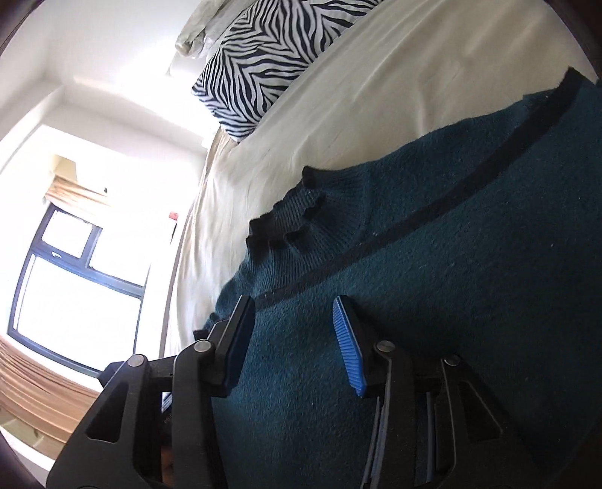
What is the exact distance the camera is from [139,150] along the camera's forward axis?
6.101 ft

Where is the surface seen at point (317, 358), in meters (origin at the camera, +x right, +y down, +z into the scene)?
(0.013, 0.067, 0.122)

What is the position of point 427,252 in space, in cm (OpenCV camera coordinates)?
(6.1, 0.5, 9.5)

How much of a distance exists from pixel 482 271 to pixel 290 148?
280 millimetres

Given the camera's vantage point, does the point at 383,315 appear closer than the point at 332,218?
Yes

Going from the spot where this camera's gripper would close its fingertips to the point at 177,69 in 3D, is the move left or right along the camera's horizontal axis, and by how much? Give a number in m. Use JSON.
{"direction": "left", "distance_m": 0.959}

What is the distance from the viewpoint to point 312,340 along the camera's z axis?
13.1cm

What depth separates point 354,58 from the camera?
0.243 meters

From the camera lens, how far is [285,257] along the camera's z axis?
18.7 cm

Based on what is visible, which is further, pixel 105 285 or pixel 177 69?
pixel 105 285

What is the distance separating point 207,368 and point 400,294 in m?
0.087

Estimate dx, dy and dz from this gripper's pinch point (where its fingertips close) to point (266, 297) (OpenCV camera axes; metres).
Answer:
(-0.025, 0.008, 0.055)

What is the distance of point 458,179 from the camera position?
8.9cm

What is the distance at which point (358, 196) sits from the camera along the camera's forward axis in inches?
5.79

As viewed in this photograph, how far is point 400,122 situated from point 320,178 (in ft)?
0.266

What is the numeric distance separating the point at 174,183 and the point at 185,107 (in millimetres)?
827

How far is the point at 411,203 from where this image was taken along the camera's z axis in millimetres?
110

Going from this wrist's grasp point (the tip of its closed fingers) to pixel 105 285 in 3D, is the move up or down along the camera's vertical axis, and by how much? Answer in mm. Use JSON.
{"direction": "down", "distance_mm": 484}

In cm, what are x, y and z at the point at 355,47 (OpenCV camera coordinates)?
(9.2, -29.9, 25.3)

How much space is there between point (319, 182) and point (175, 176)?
2.374 metres

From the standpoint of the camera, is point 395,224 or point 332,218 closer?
point 395,224

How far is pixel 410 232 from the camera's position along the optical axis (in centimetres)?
10.7

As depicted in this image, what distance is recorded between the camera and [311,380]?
0.383 ft

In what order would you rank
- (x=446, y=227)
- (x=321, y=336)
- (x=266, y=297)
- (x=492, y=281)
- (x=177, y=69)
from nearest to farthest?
(x=492, y=281)
(x=446, y=227)
(x=321, y=336)
(x=266, y=297)
(x=177, y=69)

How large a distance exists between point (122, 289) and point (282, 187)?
292.1 cm

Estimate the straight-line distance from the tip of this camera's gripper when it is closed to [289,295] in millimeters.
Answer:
37

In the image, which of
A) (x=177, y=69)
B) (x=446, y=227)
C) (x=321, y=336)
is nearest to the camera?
(x=446, y=227)
